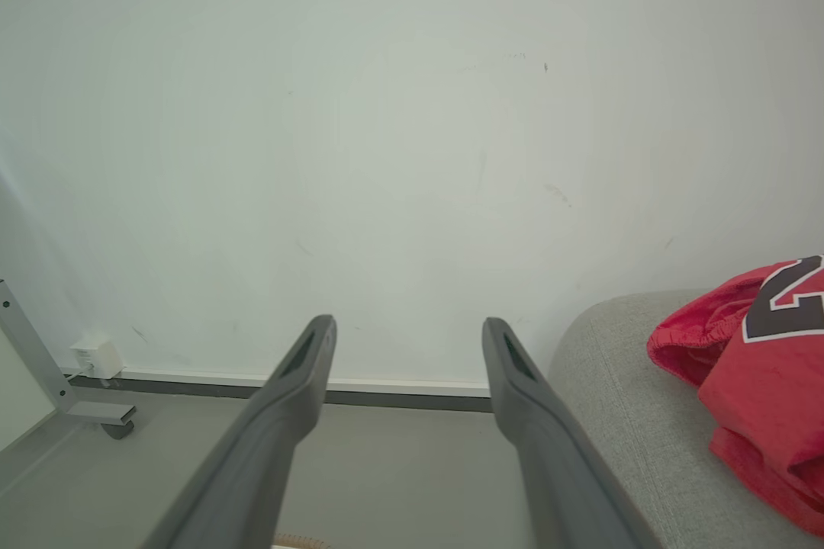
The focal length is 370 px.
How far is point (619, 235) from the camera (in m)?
0.542
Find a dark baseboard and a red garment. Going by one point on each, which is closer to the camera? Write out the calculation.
Dark baseboard: at (168, 387), depth: about 84.9 cm
Red garment: at (786, 341), depth: about 20.7 cm
Depths: 20.7 < 84.9
Closer to the camera: red garment
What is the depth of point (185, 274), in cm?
71.1
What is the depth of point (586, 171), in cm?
51.2
